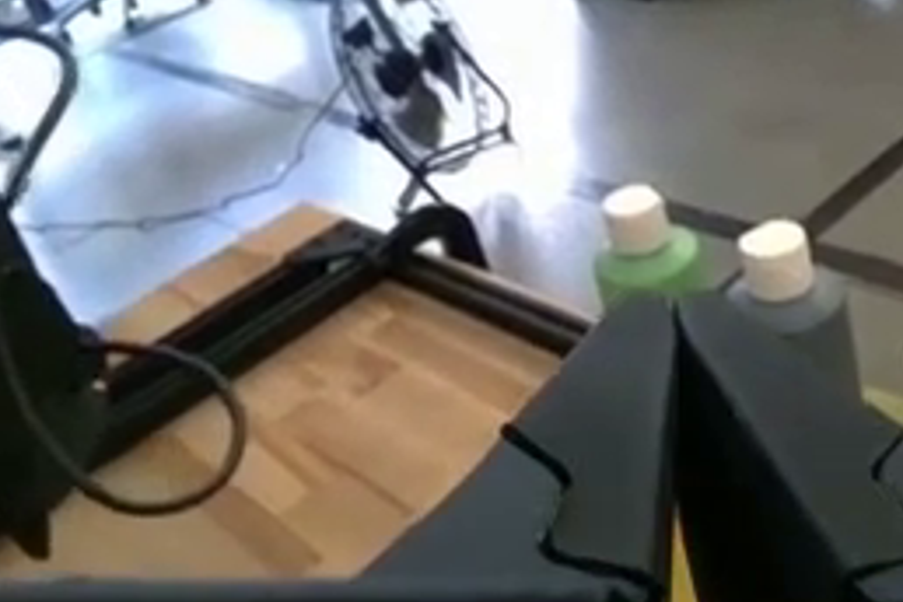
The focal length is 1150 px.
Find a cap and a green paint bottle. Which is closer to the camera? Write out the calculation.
Cap: pixel (778, 253), depth ≈ 45.2 cm
Green paint bottle: pixel (652, 253), depth ≈ 51.4 cm
Compare the depths: 45.2 < 51.4
Closer to the camera: cap
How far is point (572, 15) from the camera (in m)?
3.742
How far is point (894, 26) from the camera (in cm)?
305.1
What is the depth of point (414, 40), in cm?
280.0
